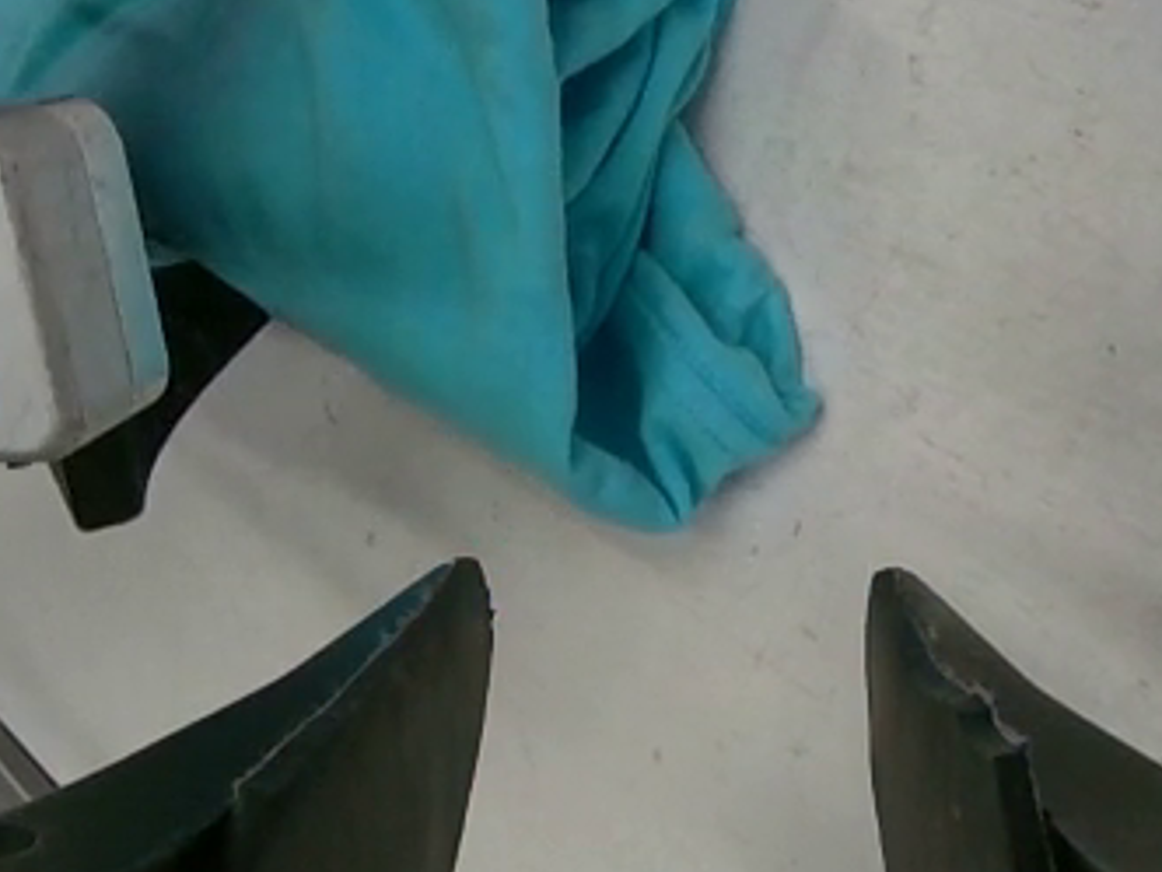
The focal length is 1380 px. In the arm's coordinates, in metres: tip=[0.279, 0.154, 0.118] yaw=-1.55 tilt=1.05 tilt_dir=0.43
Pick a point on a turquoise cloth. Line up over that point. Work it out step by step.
Turquoise cloth: at (393, 75)
Spot straight below the gripper: (1042, 561)
Offset right in the picture: about -0.101 m
Offset up in the picture: about 0.087 m
Picture right, in the arm's axes = (cos(yaw), sin(yaw)) = (cos(-1.55), sin(-1.55)) = (0.021, -1.000)
Picture up, in the arm's axes = (-sin(yaw), cos(yaw)) = (1.000, 0.021)
Move = offset right * picture right + offset up * picture up = -0.101 * (0.021, -1.000) + 0.087 * (1.000, 0.021) = (0.085, 0.103) m
Target = tip + move = (0.279, 0.154) + (0.085, 0.103) = (0.364, 0.257) m
Length of the move = sqrt(0.085^2 + 0.103^2) = 0.134 m
Already lined up (within 0.02 m)? 0.134 >= 0.02, so no
